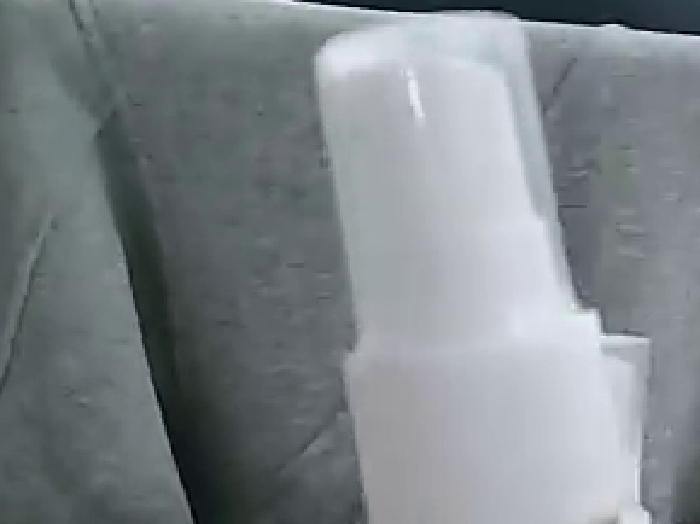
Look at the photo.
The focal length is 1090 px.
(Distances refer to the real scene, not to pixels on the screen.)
From the spot at (129, 370) to the spot at (208, 341) it is 33mm.
In this image, the depth of the spot at (117, 189) is roughly 434mm.
The range from the camera to the spot at (129, 370) is 443mm.
In this image, the depth of the spot at (196, 240) is roughly 438mm.
The photo places the spot at (129, 85) at a depth of 426mm.
